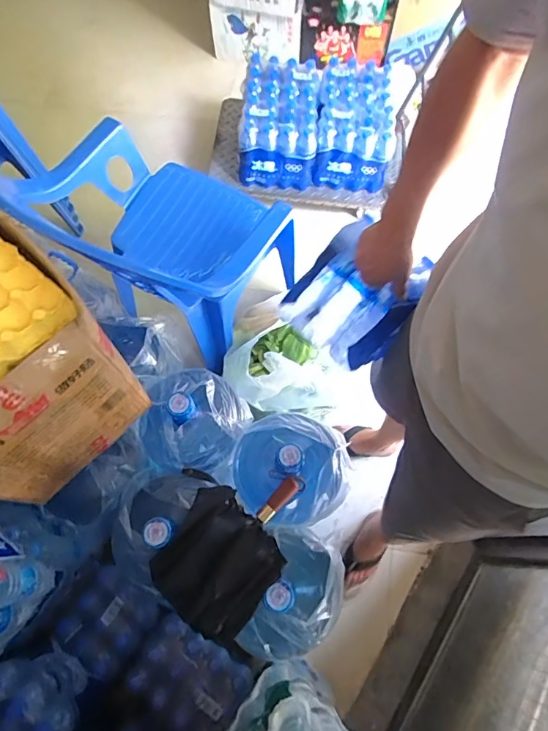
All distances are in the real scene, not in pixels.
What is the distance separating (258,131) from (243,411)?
88.8 centimetres

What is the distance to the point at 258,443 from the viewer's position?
1.038m

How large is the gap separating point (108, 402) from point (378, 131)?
1.194 m

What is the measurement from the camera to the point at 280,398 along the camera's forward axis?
1208 millimetres

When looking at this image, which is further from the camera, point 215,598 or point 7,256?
point 215,598

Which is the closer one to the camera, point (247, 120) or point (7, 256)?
point (7, 256)

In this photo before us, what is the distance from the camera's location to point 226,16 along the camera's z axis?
1.805 m

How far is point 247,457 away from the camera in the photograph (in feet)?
3.440

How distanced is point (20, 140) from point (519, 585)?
1.839 meters

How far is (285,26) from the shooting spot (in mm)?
1808

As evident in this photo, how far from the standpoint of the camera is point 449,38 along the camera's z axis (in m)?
1.402

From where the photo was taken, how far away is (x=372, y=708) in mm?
1135

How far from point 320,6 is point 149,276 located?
1.487m

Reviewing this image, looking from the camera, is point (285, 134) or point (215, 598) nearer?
point (215, 598)

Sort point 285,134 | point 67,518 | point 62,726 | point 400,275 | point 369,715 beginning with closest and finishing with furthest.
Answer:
point 400,275, point 62,726, point 67,518, point 369,715, point 285,134

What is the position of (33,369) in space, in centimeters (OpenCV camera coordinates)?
(-32.6, 0.5, 61.3)

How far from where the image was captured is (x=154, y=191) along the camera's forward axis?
1.256m

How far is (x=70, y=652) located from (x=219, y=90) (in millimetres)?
2028

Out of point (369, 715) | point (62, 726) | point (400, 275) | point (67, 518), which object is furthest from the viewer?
point (369, 715)

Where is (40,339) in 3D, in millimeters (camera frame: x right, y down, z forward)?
(-335, -37, 648)

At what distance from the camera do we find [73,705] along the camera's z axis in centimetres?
84.8

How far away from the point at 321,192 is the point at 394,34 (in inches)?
31.19

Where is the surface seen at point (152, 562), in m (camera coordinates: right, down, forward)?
(-0.243, 0.394, 0.901)
